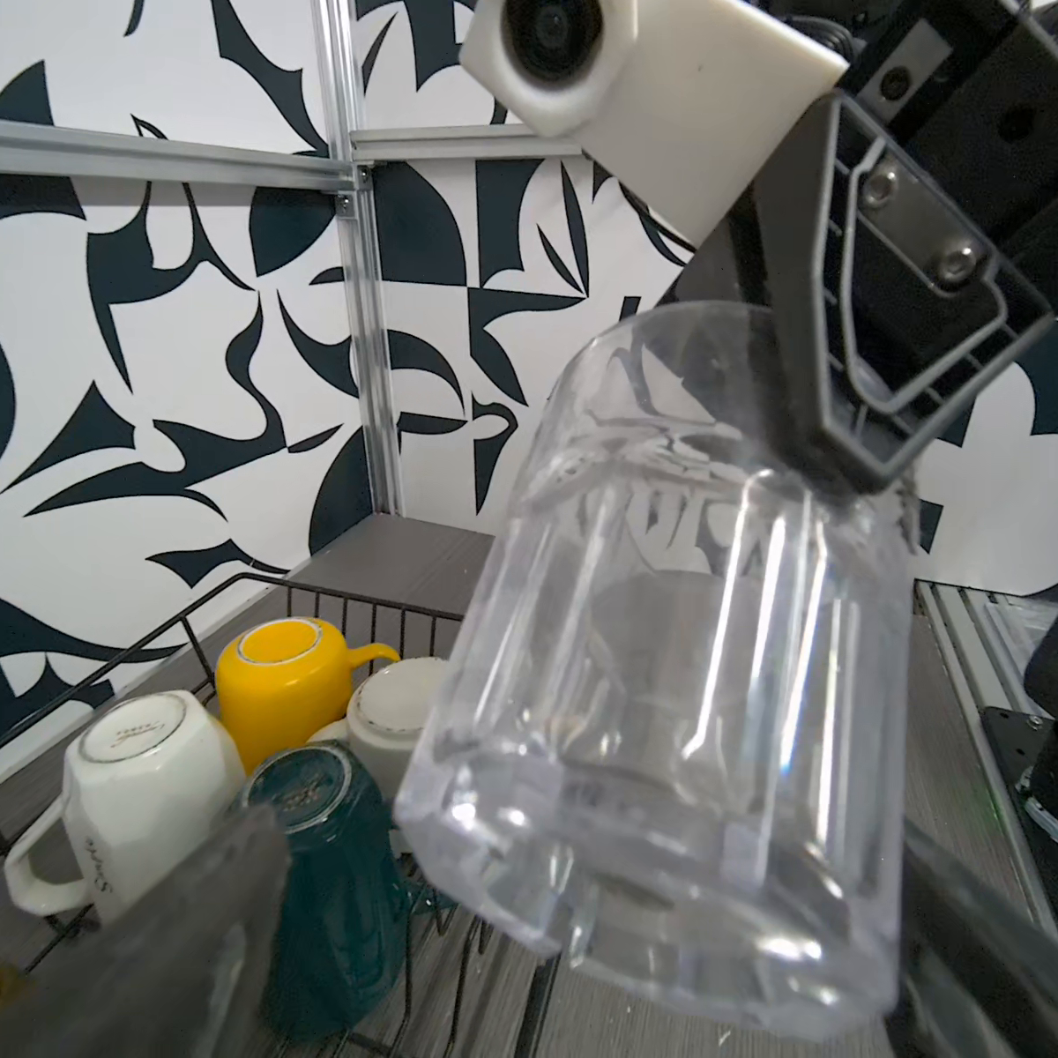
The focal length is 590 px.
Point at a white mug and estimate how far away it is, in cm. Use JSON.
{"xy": [154, 773], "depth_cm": 28.4}
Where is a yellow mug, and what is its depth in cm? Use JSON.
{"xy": [284, 666], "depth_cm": 36.8}
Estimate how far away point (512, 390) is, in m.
0.790
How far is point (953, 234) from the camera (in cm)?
12.3
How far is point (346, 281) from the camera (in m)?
0.785
